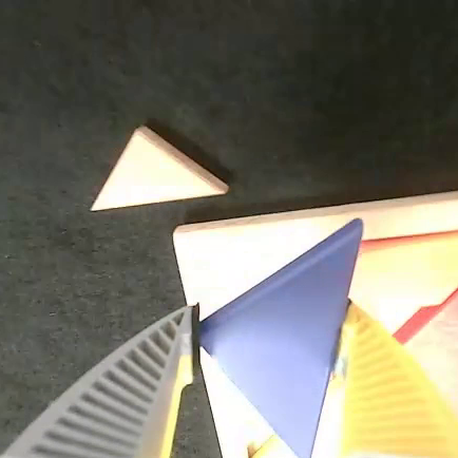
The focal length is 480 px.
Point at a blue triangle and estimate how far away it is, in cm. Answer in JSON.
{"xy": [272, 338], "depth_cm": 12.3}
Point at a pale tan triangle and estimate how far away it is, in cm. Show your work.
Location: (151, 173)
Edges: (150, 130), (159, 202)
Size in the image = sqrt((159 - 150)**2 + (202 - 130)**2) = 73 px
True size ~ 2.3 cm
Distance from the camera = focal length * true size / size in the image = 480 * 2.3 / 73 = 15.1 cm
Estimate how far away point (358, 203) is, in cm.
15.6
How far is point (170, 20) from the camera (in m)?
0.142
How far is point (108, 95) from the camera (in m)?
0.152
